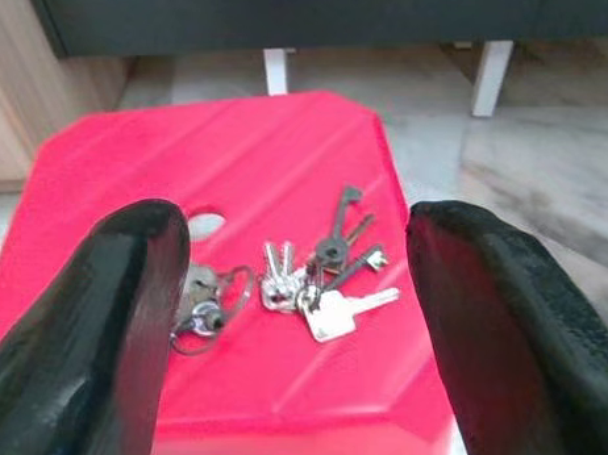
Pixel (x=212, y=209) lies at roughly 340 millimeters from the camera.
Pixel (x=456, y=230) lies at roughly 83 millimeters from the camera.
Pixel (x=92, y=196) lies at roughly 353 millimeters from the camera.
Pixel (x=74, y=201) lies at roughly 352 millimeters from the camera.
Pixel (x=229, y=408) lies at roughly 250 millimeters from the camera.
Pixel (x=240, y=32) lies at roughly 854 millimeters from the camera.
